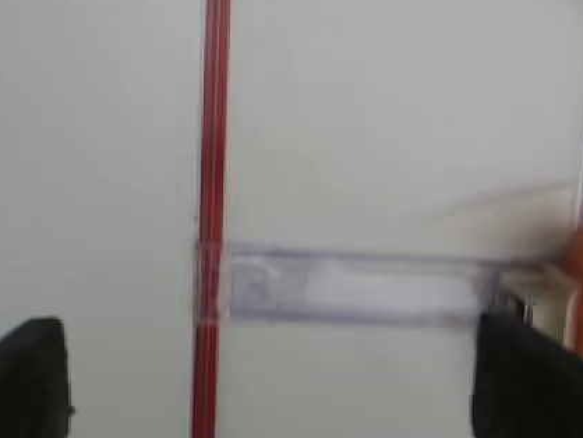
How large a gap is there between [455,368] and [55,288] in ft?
0.612

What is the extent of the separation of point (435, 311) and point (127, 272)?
0.141 m

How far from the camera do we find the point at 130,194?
30.2 centimetres

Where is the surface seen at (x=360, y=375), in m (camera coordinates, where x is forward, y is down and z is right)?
(0.318, 0.072, 0.032)

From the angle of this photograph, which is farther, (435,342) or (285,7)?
(435,342)

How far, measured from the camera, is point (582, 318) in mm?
252

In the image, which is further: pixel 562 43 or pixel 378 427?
pixel 378 427

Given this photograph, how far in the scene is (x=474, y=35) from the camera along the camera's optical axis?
0.288m

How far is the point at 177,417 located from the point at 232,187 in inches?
4.46

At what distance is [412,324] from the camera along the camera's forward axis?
31.3 cm

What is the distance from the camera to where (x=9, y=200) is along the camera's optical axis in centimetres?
30.3

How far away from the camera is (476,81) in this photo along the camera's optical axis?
0.291 metres

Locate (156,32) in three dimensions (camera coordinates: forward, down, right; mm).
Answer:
(289, -79, -57)

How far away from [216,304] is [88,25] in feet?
0.442

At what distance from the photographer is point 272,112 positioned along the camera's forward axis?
29.4 centimetres

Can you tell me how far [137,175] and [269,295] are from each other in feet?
0.264

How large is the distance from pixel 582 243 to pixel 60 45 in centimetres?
22.7

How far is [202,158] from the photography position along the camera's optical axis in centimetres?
29.9

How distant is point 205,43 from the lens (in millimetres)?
289

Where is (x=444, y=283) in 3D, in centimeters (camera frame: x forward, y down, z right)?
(30.9, 2.9, 6.8)

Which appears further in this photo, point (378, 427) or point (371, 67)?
point (378, 427)
